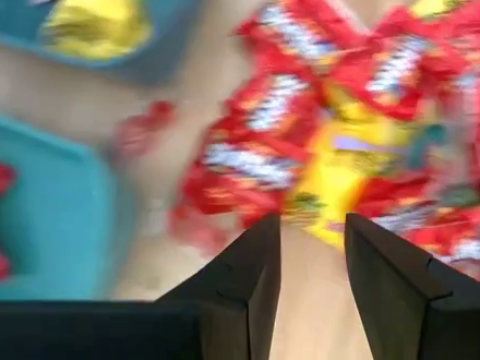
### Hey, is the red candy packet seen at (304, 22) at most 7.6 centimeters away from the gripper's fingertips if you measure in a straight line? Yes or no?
no

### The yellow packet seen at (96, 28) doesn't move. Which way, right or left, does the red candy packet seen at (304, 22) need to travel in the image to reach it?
left

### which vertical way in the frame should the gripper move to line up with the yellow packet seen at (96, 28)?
up

